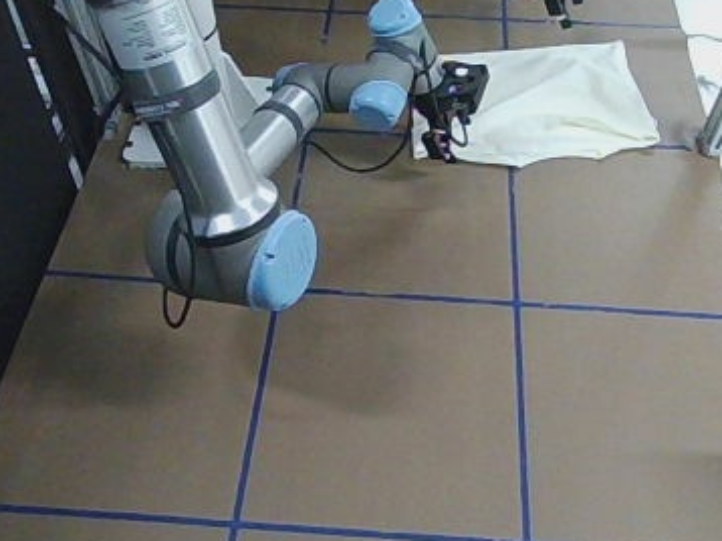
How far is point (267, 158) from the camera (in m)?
1.043
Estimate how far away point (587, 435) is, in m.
1.098
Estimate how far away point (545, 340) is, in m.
1.193
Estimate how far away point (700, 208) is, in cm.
135.8
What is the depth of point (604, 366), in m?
1.173
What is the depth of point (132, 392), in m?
1.140
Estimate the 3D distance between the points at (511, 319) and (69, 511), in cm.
72.1
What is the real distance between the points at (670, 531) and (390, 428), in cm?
41.1
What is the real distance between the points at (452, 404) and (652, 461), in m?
0.299
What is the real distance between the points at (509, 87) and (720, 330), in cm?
65.8
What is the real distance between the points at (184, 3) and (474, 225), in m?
0.755
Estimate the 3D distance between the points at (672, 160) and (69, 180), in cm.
115.3
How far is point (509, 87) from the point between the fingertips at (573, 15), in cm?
20.2
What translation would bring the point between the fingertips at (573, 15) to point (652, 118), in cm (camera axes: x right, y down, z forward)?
14.1, 22.8, -5.9
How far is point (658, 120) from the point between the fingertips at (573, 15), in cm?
28.2
